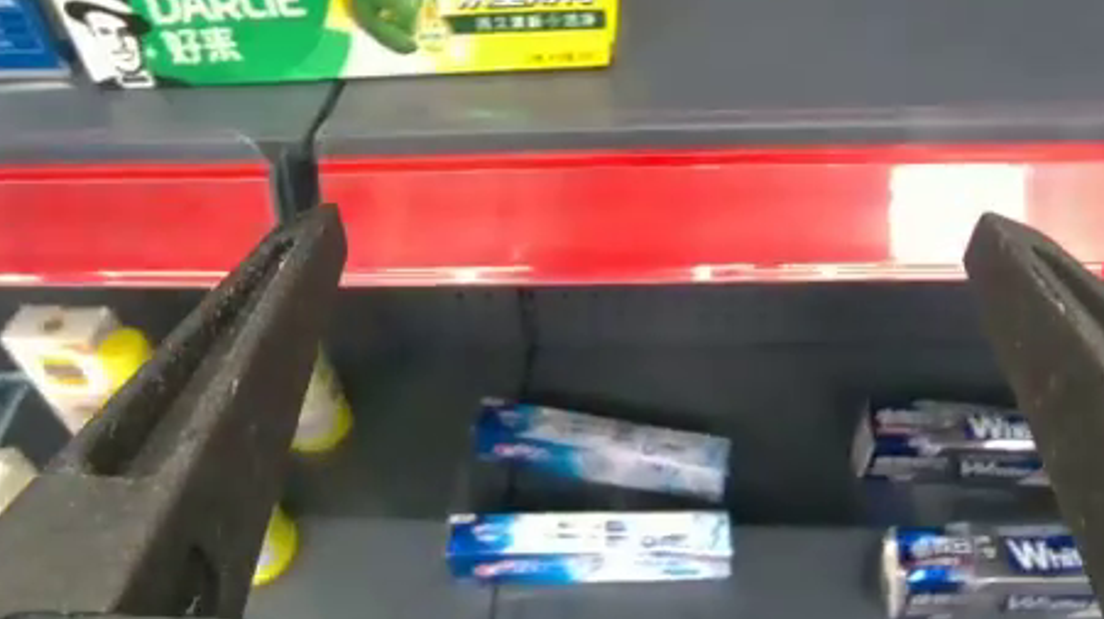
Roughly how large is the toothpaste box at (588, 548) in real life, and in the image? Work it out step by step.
Physical span ~ 19.1 cm
Opposite edges: (449, 548), (730, 548)
Apparent span = 730 - 449 = 281 px
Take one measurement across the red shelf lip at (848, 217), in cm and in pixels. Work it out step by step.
Physical span ~ 4.0 cm
Opposite edges: (848, 147), (849, 279)
Apparent span = sqrt((849 - 848)**2 + (279 - 147)**2) = 132 px
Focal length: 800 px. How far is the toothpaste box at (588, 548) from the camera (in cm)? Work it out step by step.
Depth = focal length * physical span / apparent span = 800 * 19.1 / 281 = 54.4 cm
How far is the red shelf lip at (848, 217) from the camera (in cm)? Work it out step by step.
Depth = focal length * physical span / apparent span = 800 * 4.0 / 132 = 24.2 cm
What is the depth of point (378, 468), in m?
0.618
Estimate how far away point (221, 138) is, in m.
0.248
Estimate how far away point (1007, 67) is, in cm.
27.5
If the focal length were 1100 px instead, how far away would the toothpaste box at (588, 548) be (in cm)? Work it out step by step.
Depth = focal length * physical span / apparent span = 1100 * 19.1 / 281 = 74.8 cm
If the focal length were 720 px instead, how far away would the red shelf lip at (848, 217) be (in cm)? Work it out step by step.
Depth = focal length * physical span / apparent span = 720 * 4.0 / 132 = 21.8 cm
